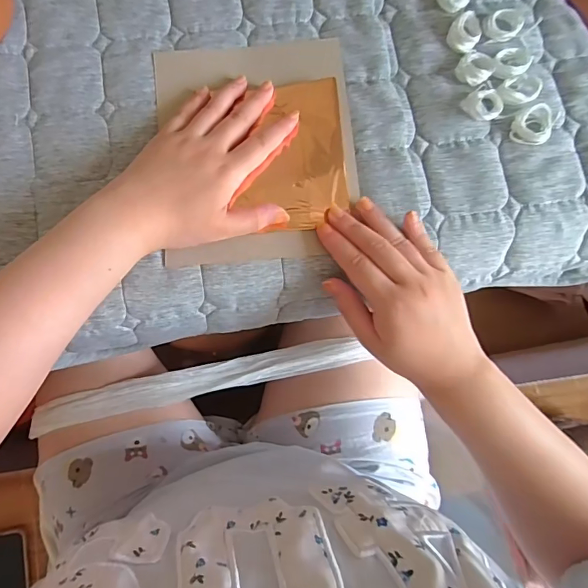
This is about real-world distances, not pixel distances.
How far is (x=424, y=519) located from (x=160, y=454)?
33.9 cm

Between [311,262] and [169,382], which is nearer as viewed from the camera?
[311,262]

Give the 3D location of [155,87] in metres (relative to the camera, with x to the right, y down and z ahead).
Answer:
(-0.124, -0.183, 0.365)

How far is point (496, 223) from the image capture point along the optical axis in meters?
0.39

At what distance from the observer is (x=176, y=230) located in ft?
1.05

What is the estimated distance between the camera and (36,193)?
339mm

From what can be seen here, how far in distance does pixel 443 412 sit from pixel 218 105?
1.033ft

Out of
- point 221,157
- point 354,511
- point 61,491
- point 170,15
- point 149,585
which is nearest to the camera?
point 149,585

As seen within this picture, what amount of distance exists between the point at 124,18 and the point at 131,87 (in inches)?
2.71

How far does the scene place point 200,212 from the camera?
1.069 feet

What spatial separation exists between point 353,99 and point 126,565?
38.1cm

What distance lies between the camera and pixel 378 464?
1.764 feet

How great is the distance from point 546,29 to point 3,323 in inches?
19.97

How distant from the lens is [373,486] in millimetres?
322

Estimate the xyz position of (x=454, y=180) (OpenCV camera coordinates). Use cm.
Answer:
(12.9, -9.6, 38.8)

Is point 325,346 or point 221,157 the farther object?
point 325,346

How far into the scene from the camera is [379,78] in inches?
15.46

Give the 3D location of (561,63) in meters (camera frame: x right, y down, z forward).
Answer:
(0.227, -0.203, 0.416)

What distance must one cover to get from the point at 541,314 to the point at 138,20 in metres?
1.09

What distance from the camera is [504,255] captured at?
41.2cm

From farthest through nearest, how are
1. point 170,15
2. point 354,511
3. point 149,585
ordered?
point 170,15, point 354,511, point 149,585

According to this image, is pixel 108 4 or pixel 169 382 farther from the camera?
pixel 169 382

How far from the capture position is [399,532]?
27.4 cm
